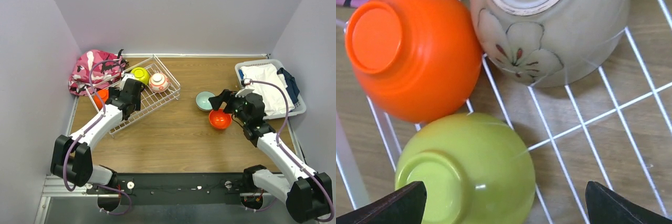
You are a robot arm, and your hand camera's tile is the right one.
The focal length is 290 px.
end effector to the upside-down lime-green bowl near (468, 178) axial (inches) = 0.8
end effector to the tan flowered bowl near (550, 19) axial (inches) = 3.0
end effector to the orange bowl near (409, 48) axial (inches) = 3.7
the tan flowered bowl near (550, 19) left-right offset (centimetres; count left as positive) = -2.5
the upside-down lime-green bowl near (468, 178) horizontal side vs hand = left
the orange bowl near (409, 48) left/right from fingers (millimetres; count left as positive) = 65
